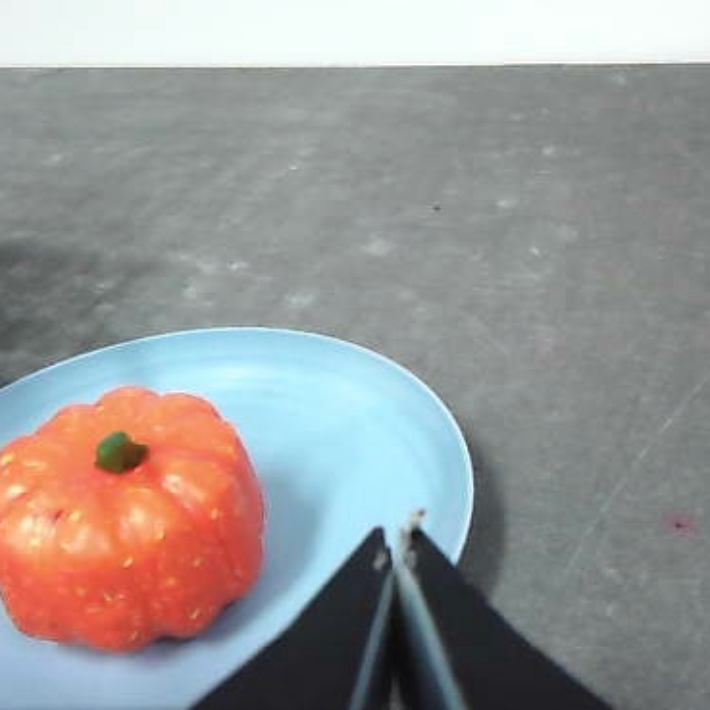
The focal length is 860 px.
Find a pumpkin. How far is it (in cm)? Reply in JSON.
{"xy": [122, 514], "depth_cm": 23.2}
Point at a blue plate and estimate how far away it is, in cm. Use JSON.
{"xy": [353, 443], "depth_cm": 32.6}
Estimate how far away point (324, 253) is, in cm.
47.1
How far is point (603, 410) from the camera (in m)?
0.340
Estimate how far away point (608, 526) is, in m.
0.290
